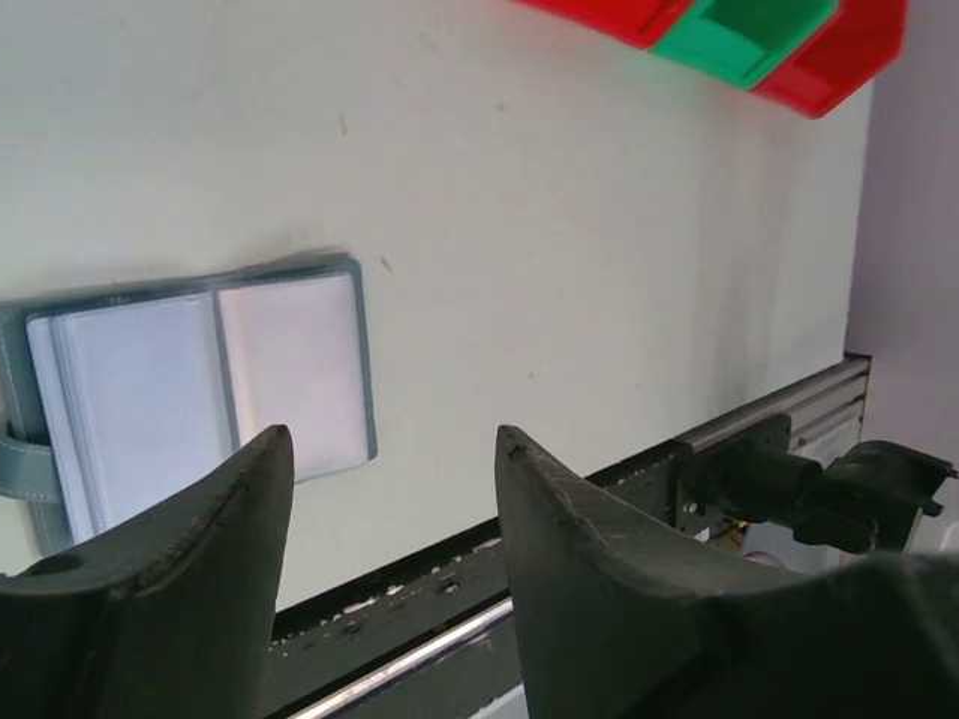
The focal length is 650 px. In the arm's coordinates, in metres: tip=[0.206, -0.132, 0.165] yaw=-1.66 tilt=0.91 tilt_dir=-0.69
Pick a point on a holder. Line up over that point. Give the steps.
Holder: at (285, 375)
Where the gripper would land: (187, 357)
Offset right in the picture ~ 0.045 m
Offset up in the picture ~ -0.014 m
Picture right, in the arm's axes = (cos(yaw), sin(yaw)) = (cos(-1.66), sin(-1.66)) = (-0.089, -0.996)
Picture up, in the arm's axes = (-sin(yaw), cos(yaw)) = (0.996, -0.089)
Move = offset right * picture right + offset up * picture up = 0.045 * (-0.089, -0.996) + (-0.014) * (0.996, -0.089) = (-0.018, -0.044) m
New position = tip + move = (0.206, -0.132) + (-0.018, -0.044) = (0.188, -0.176) m
Length of the move = sqrt((-0.018)**2 + (-0.044)**2) = 0.048 m
Already lined up (within 0.02 m)? 0.048 >= 0.02, so no
